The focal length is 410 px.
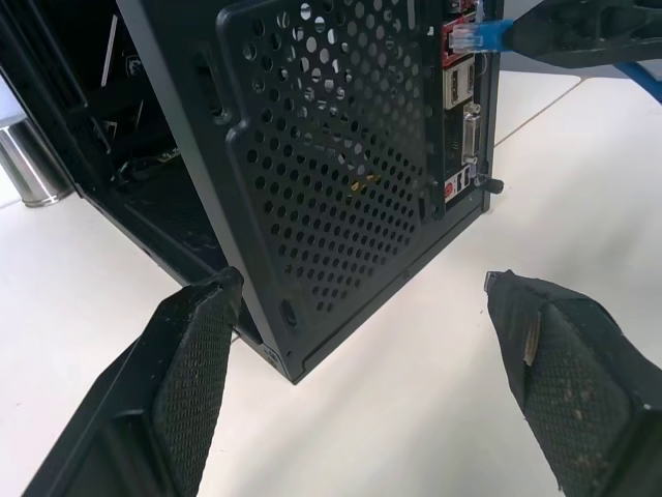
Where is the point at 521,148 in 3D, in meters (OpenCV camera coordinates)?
(0.163, -0.090, 0.347)

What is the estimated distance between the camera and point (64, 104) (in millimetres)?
386

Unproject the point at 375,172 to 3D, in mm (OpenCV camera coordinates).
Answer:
(21, -38, 191)

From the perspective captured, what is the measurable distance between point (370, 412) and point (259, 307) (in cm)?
7.2

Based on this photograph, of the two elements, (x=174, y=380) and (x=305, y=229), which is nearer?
(x=174, y=380)

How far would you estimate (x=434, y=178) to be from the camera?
0.230m

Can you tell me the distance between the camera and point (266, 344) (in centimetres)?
19.7

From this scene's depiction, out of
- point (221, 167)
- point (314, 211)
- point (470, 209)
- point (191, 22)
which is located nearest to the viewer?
point (191, 22)

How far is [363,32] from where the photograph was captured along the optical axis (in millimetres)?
158

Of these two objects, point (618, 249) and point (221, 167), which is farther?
point (618, 249)

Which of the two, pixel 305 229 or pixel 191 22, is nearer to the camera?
pixel 191 22

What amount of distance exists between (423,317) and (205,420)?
167mm

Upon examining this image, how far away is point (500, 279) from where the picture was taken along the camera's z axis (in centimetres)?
9.7

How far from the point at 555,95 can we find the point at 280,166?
1.281ft

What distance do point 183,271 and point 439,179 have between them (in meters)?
0.183

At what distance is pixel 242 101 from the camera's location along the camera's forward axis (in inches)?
5.27

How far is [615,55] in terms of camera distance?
135 millimetres

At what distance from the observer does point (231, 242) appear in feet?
0.502

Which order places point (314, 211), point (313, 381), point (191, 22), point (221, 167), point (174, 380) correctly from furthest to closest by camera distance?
point (313, 381) > point (314, 211) > point (221, 167) > point (191, 22) > point (174, 380)

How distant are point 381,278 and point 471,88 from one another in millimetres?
116

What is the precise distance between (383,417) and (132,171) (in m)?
0.381

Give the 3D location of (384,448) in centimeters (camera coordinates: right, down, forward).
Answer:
(2.3, 8.3, 17.3)

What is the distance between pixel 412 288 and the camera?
24.5cm
